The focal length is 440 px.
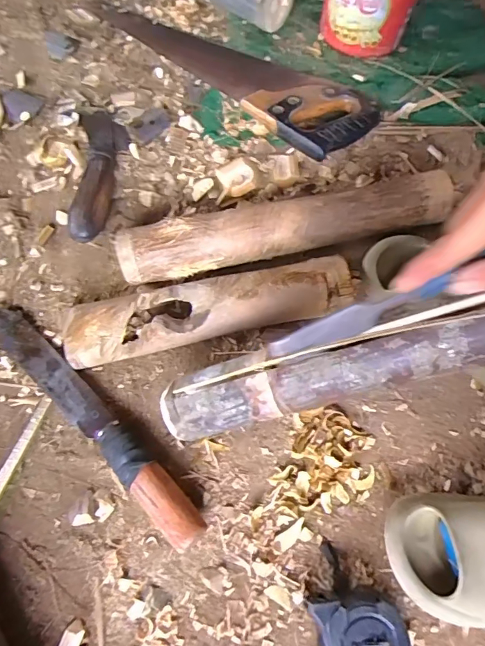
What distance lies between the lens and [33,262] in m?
0.540

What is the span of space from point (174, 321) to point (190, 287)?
43 millimetres

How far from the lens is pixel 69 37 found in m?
0.672

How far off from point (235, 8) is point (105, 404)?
62.0cm

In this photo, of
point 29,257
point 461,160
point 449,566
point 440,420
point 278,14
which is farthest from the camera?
point 278,14

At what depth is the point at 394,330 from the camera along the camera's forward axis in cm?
34.6

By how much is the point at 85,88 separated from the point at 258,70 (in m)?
0.251

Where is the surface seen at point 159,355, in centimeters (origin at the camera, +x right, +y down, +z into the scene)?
(-9.4, 3.6, 49.9)

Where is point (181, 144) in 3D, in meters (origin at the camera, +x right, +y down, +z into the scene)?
(-0.082, -0.239, 0.591)

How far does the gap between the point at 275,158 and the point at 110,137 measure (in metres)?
0.221

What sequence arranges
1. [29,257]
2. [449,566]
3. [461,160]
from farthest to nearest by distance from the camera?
[461,160]
[29,257]
[449,566]

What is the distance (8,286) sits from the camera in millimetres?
529

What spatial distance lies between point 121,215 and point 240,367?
0.291 m

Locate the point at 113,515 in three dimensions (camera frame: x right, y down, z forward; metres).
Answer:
(-0.128, 0.191, 0.439)

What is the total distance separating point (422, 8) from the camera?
708mm

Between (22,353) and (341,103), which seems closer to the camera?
(22,353)

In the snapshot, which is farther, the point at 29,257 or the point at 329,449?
the point at 29,257

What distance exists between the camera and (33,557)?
42.7cm

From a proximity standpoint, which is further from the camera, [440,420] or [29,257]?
[29,257]

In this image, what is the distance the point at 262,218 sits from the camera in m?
0.497

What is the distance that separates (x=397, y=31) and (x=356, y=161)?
223mm

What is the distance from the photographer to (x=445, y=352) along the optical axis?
0.331 metres

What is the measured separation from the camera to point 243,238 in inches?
19.55
